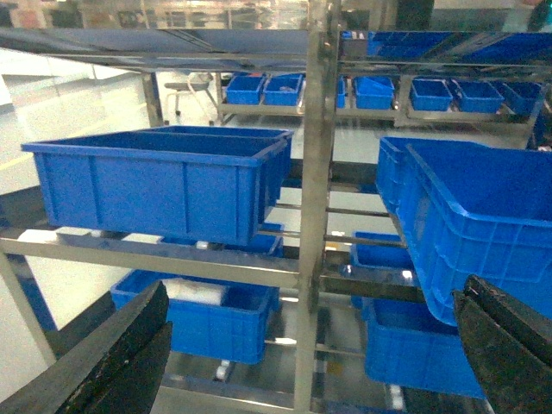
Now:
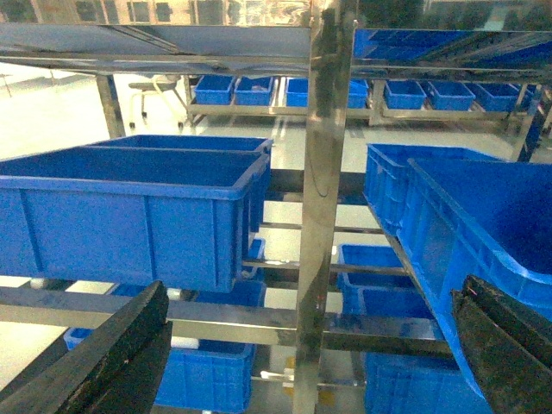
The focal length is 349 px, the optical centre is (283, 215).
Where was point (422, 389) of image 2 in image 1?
[414, 349]
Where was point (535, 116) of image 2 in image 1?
[541, 112]
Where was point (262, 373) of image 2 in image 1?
[277, 338]
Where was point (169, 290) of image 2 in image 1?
[198, 243]
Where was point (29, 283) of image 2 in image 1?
[90, 233]
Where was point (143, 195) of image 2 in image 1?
[181, 162]
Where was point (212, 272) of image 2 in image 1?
[233, 227]
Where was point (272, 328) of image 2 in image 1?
[279, 271]
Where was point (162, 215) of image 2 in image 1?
[196, 178]
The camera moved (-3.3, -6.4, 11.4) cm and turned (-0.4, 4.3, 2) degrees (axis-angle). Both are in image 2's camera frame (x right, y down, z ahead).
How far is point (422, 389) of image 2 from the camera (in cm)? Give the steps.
In image 1: (414, 349)
Lens distortion: small
Corrected for the turn = (414, 349) rotated by (0.4, -4.3, -2) degrees = (389, 339)
Parallax in y = 339 - 389 = -50 px
Pixels from centre = 339 - 215 = 124 px
Depth = (focal length * move down - pixels from centre * move ahead) / parallax = (349 * (-6.4) - 124 * 11.4) / (-50) = (-2233.6 - 1413.6) / (-50) = -3647.2 / (-50) = 72.9 cm
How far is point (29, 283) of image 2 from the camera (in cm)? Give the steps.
In image 1: (90, 233)
Lens distortion: small
Corrected for the turn = (90, 233) rotated by (0.4, -4.3, -2) degrees = (55, 239)
Parallax in y = 239 - 283 = -44 px
Pixels from centre = 239 - 215 = 24 px
Depth = (focal length * move down - pixels from centre * move ahead) / parallax = (349 * (-6.4) - 24 * 11.4) / (-44) = (-2233.6 - 273.6) / (-44) = -2507.2 / (-44) = 57.0 cm
